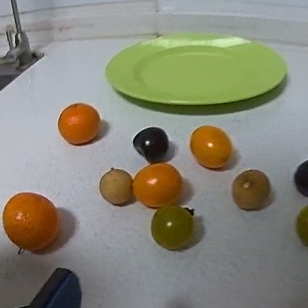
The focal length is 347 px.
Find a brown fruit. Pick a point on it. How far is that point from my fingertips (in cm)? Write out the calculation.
Where the fingertips would meet: at (208, 267), depth: about 12.9 cm
Brown fruit: at (117, 186), depth: about 23.7 cm
Forward = object depth - fingertip depth = 23.7 - 12.9 = 10.8 cm
Right of the fingertips: about -6.3 cm
Down from the fingertips: about -2.6 cm
Distance = sqrt(forward^2 + right^2 + down^2) = sqrt(10.8^2 + (-6.3)^2 + (-2.6)^2) = 12.8 cm
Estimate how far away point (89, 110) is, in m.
0.300
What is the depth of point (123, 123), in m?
0.335
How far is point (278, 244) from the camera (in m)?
0.222
